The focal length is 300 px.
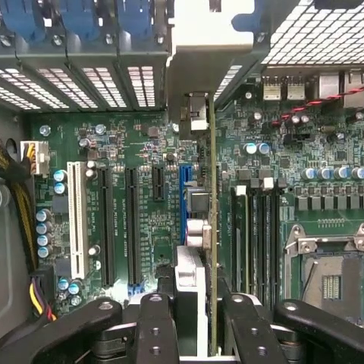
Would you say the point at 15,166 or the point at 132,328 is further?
the point at 15,166

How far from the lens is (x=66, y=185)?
0.222 meters

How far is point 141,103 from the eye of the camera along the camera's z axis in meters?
0.204

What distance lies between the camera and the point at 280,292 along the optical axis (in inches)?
9.37

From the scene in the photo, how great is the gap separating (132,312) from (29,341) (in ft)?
0.116

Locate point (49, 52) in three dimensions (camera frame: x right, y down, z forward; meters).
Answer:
(-0.053, -0.052, 0.118)

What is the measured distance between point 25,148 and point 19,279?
3.76 inches

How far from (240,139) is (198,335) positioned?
0.519ft

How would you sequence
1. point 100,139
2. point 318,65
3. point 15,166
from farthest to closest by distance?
point 100,139, point 318,65, point 15,166

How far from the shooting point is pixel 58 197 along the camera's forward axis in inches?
8.69

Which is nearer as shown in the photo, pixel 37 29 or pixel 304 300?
pixel 37 29

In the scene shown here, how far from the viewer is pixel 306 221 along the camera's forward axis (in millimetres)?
239

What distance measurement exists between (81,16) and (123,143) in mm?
127

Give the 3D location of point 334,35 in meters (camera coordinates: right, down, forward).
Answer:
(0.079, -0.076, 0.158)

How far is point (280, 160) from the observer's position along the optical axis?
237 millimetres

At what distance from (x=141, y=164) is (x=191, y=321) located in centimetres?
14.0

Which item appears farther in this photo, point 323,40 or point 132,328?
point 323,40

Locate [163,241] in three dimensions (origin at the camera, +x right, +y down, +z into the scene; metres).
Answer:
(-0.015, 0.046, 0.232)

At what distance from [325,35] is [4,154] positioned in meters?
0.182

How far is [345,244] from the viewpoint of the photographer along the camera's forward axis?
0.241 metres

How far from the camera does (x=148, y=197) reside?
23.0 centimetres

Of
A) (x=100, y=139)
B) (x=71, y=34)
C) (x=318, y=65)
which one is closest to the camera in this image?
(x=71, y=34)

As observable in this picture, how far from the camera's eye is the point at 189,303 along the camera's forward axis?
11.2cm
